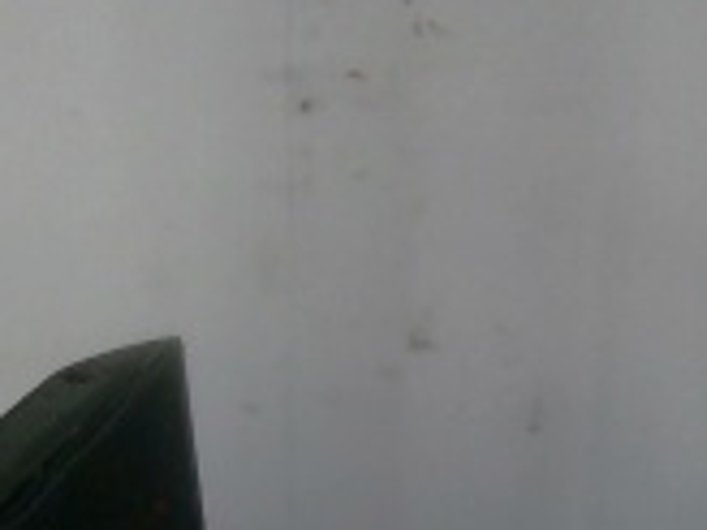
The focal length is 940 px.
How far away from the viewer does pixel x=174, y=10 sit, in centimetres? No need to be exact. 28
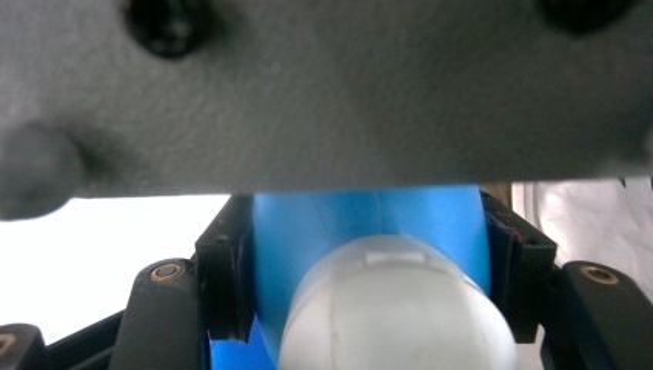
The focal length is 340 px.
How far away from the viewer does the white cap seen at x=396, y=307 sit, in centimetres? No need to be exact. 6
